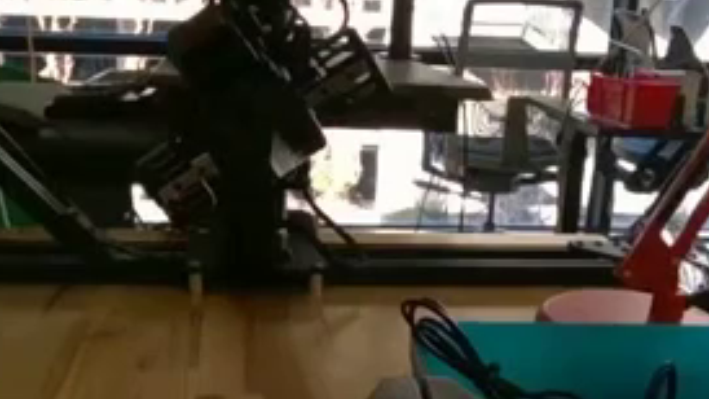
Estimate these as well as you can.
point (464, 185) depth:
345.5 cm
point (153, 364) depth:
59.5 cm
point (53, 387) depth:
55.0 cm
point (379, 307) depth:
73.3 cm
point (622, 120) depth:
248.1 cm
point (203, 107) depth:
59.4 cm
